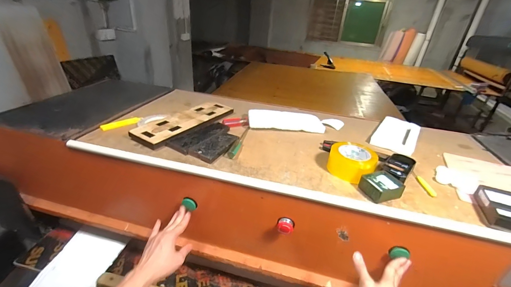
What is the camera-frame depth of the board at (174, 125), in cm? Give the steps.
Edges: (136, 141), (230, 107)
Actual size parallel to the image plane ≈ 32.8 cm
Size in the image = √((230 - 136)² + (141 - 107)²) = 100 px
Focal length ≈ 250 px
Depth = focal length · actual size / size in the image = 250 · 32.8 / 100 = 82.0 cm
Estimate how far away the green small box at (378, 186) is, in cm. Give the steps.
Edges: (358, 186), (405, 186)
Actual size parallel to the image plane ≈ 11.0 cm
Size in the image = 405 - 358 = 47 px
Depth = focal length · actual size / size in the image = 250 · 11.0 / 47 = 58.5 cm
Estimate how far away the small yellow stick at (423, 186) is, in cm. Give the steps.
Edges: (414, 172), (435, 197)
Actual size parallel to the image plane ≈ 8.3 cm
Size in the image = √((435 - 414)² + (197 - 172)²) = 33 px
Depth = focal length · actual size / size in the image = 250 · 8.3 / 33 = 62.9 cm
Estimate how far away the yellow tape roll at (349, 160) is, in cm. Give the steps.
Edges: (329, 153), (374, 170)
Actual size parallel to the image plane ≈ 12.7 cm
Size in the image = √((374 - 329)² + (170 - 153)²) = 48 px
Depth = focal length · actual size / size in the image = 250 · 12.7 / 48 = 66.1 cm
